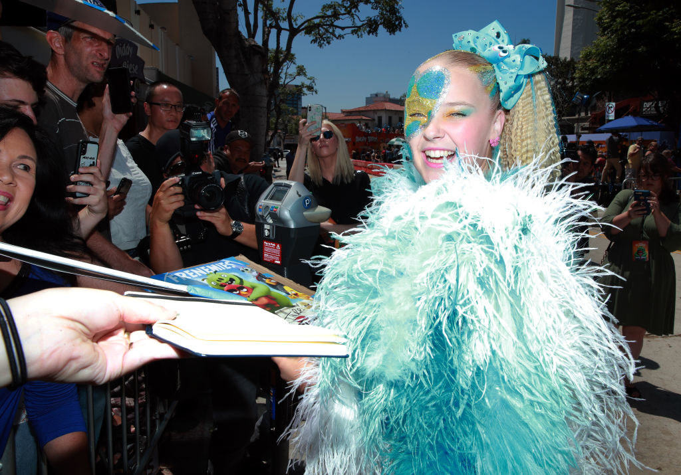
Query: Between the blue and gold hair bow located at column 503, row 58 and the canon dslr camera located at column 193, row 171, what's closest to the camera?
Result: blue and gold hair bow
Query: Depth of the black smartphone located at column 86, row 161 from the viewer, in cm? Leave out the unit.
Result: 126.9
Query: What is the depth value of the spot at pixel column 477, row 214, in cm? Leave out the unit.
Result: 75.5
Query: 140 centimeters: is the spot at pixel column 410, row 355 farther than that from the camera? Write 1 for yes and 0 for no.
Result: 0
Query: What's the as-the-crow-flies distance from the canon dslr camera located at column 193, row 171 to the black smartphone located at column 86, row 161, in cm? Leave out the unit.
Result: 25.1
